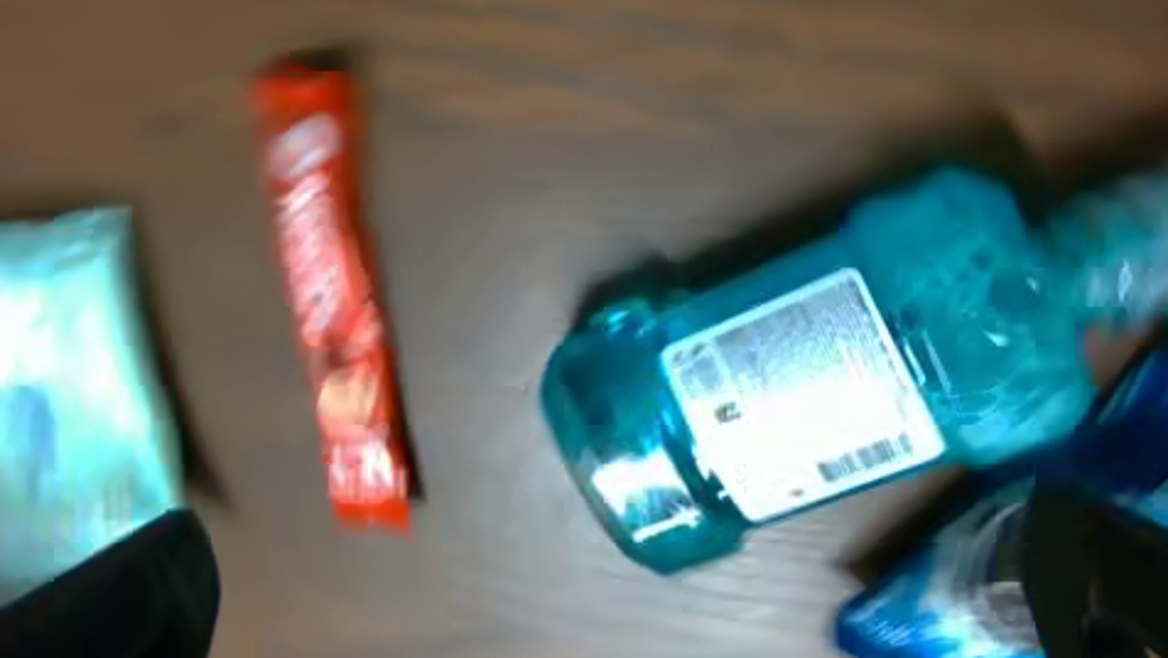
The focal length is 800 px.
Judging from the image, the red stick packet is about 15.5 cm long.
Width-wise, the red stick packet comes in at 2.9 cm.
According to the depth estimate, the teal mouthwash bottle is 19.9 cm from the camera.
